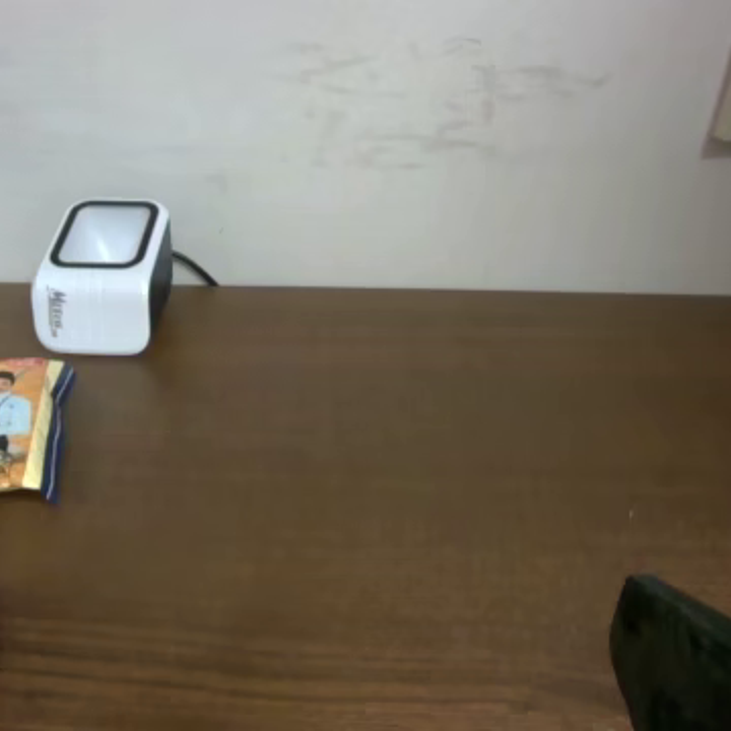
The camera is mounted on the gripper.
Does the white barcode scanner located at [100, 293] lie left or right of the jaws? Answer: Left
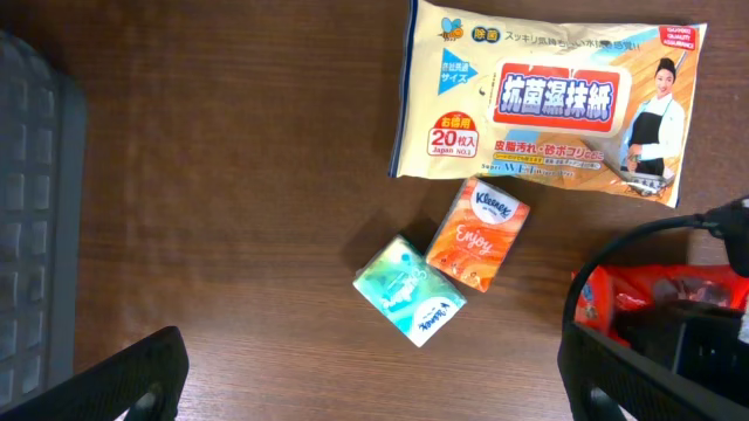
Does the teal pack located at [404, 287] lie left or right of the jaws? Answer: Right
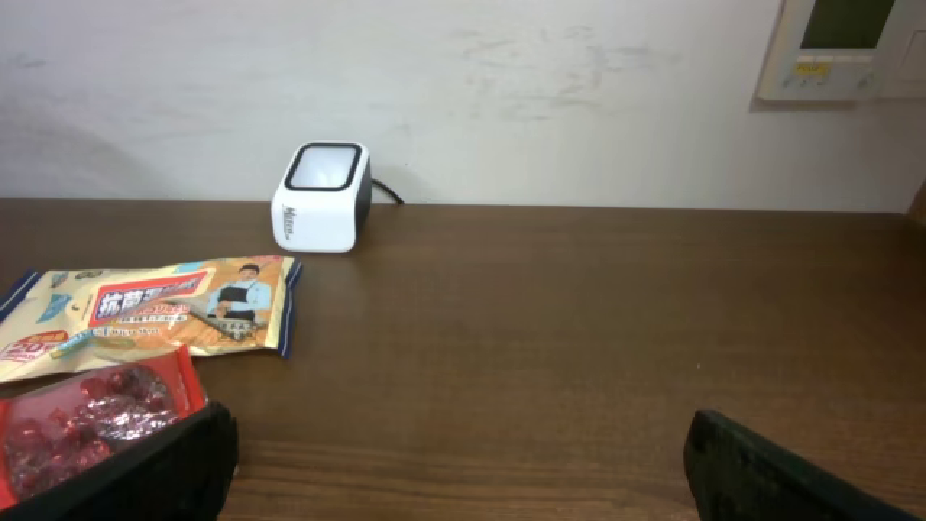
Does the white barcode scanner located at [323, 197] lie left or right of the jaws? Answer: Left
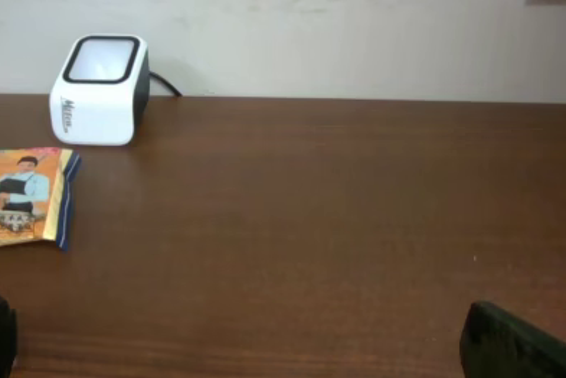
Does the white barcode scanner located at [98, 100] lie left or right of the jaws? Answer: Left
